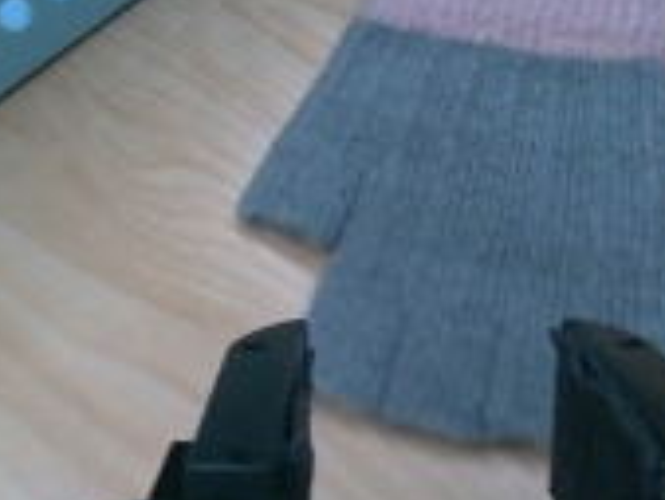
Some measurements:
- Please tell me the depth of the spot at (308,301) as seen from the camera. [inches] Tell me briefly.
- Looking through the camera, the spot at (308,301) is about 8.2 inches away.
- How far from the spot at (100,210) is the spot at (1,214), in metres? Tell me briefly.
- Measured point to point, the spot at (1,214) and the spot at (100,210) are 0.027 metres apart.
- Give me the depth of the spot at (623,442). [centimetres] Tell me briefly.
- The depth of the spot at (623,442) is 7.7 centimetres.
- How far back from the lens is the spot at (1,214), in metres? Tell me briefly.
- The camera is separated from the spot at (1,214) by 0.231 metres.
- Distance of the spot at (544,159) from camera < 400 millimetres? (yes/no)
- Yes.
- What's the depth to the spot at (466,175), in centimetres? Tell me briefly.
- In this image, the depth of the spot at (466,175) is roughly 21.0 centimetres.
